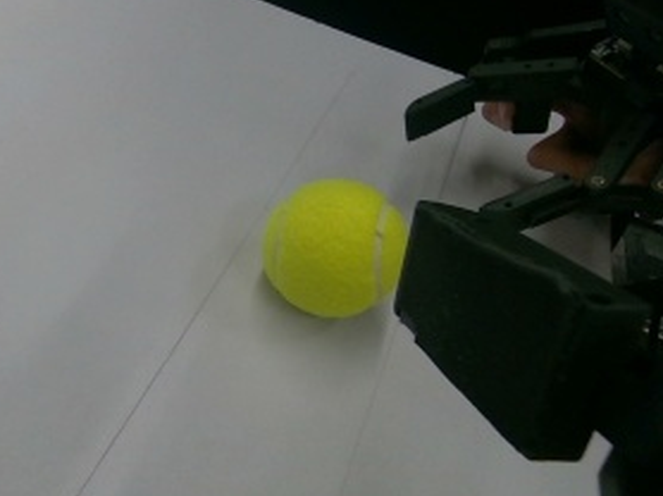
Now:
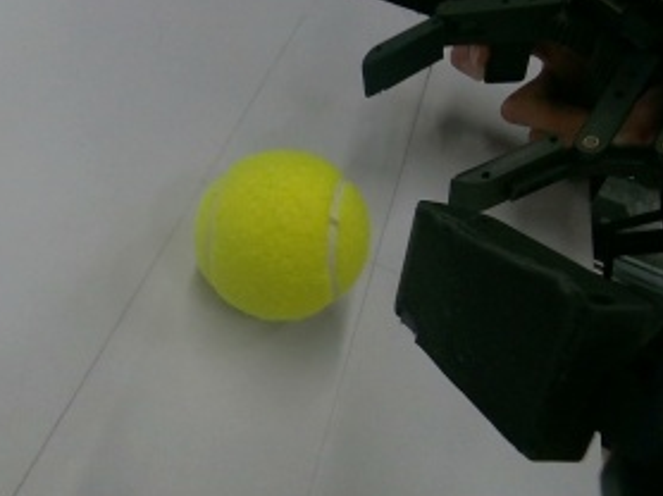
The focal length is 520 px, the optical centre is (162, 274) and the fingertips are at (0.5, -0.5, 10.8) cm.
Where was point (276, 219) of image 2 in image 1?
[333, 230]
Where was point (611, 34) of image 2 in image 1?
[617, 96]
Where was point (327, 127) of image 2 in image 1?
[374, 166]
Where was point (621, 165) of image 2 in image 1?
[624, 201]
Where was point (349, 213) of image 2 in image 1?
[392, 228]
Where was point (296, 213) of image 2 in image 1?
[350, 226]
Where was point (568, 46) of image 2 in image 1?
[583, 104]
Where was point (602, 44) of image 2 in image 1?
[609, 103]
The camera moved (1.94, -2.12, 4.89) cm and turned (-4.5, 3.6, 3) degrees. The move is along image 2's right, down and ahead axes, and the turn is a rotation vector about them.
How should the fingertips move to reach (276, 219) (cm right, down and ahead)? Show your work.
Match in image 1: (333, 230)
Lens distortion: small
Without the rotation = (333, 230) rotated by (4.5, -3.6, -3) degrees = (295, 182)
Disparity in y = 182 - 219 = -37 px
Pixels from centre = 182 - 274 = -92 px
Depth = (focal length * move down - pixels from centre * move ahead) / disparity = (520 * (-2.12) - (-92) * 4.89) / (-37) = (-1102.4 - (-449.88)) / (-37) = -652.52 / (-37) = 17.6 cm
Right of the camera = (x - centre x) * depth / focal length = (276 - 162) * 17.6 / 520 = 3.9 cm
Down from the camera = (y - centre y) * depth / focal length = (219 - 274) * 17.6 / 520 = -1.9 cm
Offset = (right, down, depth) - fingertips = (3.9, -1.9, 17.6) - (0.5, -0.5, 10.8) = (3.4, -1.4, 6.8) cm
Between the fingers? no
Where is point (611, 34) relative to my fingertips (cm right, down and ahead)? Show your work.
Match in image 1: (617, 96)
Lens distortion: small
Without the rotation = (617, 96) rotated by (4.5, -3.6, -3) degrees = (565, 37)
Disparity in x = 565 - 611 = -46 px
Pixels from centre = 565 - 162 = 403 px
Depth = (focal length * move right - pixels from centre * move ahead) / disparity = (520 * 1.94 - 403 * 4.89) / (-46) = (1008.8 - 1970.67) / (-46) = -961.87 / (-46) = 20.9 cm
Right of the camera ≈ 18.3 cm
Down from the camera ≈ -9.8 cm
Offset = (right, down, depth) - fingertips = (18.3, -9.8, 20.9) - (0.5, -0.5, 10.8) = (17.8, -9.3, 10.1) cm
Between the fingers? no
